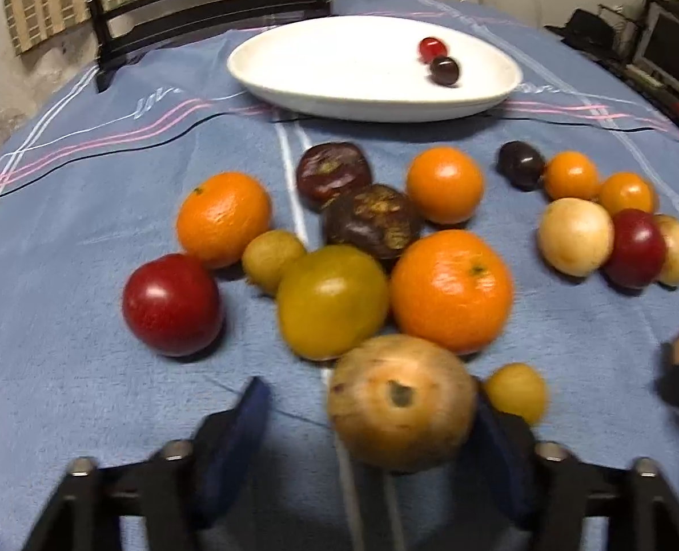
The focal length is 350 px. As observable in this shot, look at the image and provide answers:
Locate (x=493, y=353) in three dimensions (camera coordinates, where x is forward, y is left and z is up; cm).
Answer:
(13.0, -6.2, -3.1)

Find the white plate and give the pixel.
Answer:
(318, 83)

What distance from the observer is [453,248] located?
11.3 cm

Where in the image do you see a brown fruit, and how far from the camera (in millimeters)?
(401, 411), 91 millimeters

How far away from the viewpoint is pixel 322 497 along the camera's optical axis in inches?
3.91

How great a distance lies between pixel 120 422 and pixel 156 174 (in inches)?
6.24

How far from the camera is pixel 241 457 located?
0.084m

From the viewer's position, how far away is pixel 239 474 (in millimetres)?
81

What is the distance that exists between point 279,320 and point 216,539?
3.23 inches

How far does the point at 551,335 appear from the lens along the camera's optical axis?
0.131m

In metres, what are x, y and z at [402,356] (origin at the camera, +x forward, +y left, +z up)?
(0.100, -0.019, -0.024)

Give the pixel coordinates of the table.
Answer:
[49,385]

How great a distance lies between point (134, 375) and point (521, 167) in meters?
0.228

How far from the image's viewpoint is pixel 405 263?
0.393 ft

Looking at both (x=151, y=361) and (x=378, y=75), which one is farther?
(x=378, y=75)

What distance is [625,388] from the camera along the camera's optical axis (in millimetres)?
111

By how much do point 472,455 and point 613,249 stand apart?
12.2 cm

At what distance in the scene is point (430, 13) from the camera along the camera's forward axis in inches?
17.70

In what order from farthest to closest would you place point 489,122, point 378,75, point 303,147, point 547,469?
point 378,75 → point 489,122 → point 303,147 → point 547,469
